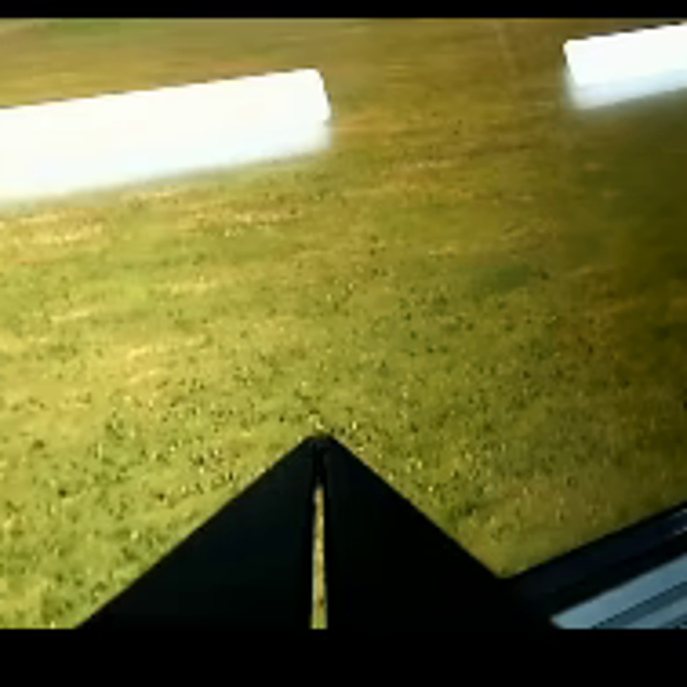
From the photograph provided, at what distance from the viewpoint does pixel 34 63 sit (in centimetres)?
43.3

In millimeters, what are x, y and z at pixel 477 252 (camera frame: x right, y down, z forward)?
(78, -53, 514)

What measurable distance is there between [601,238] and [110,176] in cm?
30.1

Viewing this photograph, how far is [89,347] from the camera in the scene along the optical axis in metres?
0.417

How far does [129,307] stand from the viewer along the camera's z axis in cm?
42.8

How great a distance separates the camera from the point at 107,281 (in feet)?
1.397

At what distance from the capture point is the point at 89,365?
1.362 ft

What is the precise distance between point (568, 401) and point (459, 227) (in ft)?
0.398

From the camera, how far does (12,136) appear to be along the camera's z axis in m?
0.421

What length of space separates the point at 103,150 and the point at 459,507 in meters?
0.268

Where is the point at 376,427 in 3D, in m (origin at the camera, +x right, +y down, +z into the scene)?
(0.017, 0.045, 0.471)

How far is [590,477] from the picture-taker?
519 mm

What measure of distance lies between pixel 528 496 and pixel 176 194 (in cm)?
25.7

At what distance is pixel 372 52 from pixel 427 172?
0.257 ft

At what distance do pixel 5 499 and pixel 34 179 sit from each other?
15.5cm

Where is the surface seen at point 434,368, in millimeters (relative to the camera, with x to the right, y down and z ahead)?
(50, 14, 490)

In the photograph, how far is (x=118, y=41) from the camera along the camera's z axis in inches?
17.86

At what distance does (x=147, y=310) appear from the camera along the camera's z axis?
431mm
